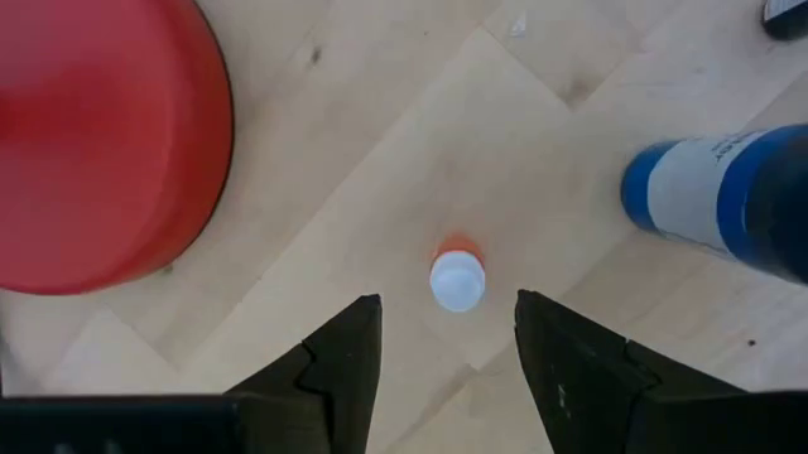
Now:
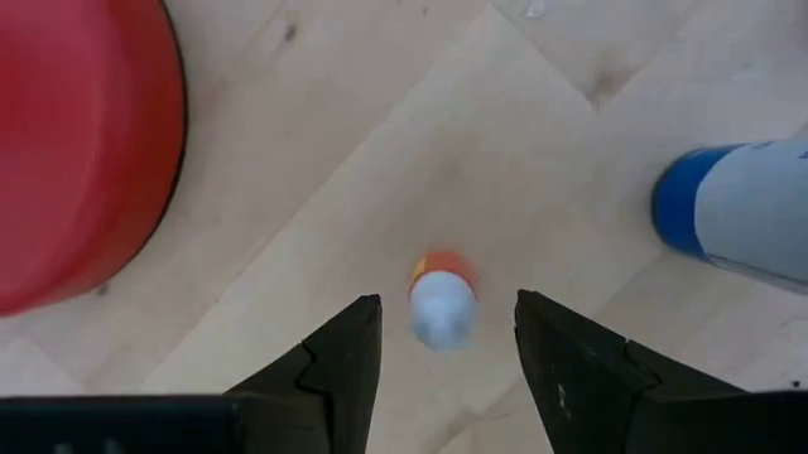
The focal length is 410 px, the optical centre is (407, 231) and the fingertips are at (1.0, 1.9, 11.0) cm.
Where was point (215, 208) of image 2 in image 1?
[258, 200]
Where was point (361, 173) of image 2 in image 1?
[378, 170]
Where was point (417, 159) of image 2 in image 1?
[424, 157]
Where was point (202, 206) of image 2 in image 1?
[247, 198]
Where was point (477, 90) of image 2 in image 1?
[472, 98]
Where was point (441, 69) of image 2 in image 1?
[441, 82]
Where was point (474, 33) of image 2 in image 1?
[468, 50]
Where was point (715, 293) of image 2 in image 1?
[677, 266]
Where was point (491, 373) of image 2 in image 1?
[490, 335]
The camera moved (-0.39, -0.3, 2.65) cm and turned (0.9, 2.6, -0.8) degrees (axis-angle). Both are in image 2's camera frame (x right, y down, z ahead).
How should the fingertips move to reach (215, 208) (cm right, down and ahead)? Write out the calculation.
In image 1: (258, 200)
Lens distortion: small
Corrected for the turn = (258, 200) rotated by (-0.9, -2.6, 0.8) degrees = (237, 204)
Shift in x = 237 - 215 = 22 px
Pixels from centre = 237 - 407 = -170 px
Depth = (focal length * move right - pixels from centre * move ahead) / shift = (410 * (-0.39) - (-170) * 2.65) / 22 = (-159.9 - (-450.5)) / 22 = 290.6 / 22 = 13.2 cm
Right of the camera = (x - centre x) * depth / focal length = (215 - 407) * 13.2 / 410 = -6.2 cm
Down from the camera = (y - centre y) * depth / focal length = (208 - 231) * 13.2 / 410 = -0.7 cm
Offset = (right, down, depth) - fingertips = (-6.2, -0.7, 13.2) - (1.0, 1.9, 11.0) = (-7.2, -2.6, 2.2) cm
Between the fingers? no
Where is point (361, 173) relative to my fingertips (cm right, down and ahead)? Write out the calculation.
In image 1: (378, 170)
Lens distortion: small
Corrected for the turn = (378, 170) rotated by (-0.9, -2.6, 0.8) degrees = (360, 176)
Shift in y = 176 - 173 = 3 px, too small to triangulate
Estimated depth ≈ 12.8 cm
Right of the camera = (x - centre x) * depth / focal length = (361 - 407) * 12.8 / 410 = -1.4 cm
Down from the camera = (y - centre y) * depth / focal length = (173 - 231) * 12.8 / 410 = -1.8 cm
Offset = (right, down, depth) - fingertips = (-1.4, -1.8, 12.8) - (1.0, 1.9, 11.0) = (-2.4, -3.7, 1.8) cm
Between the fingers? no
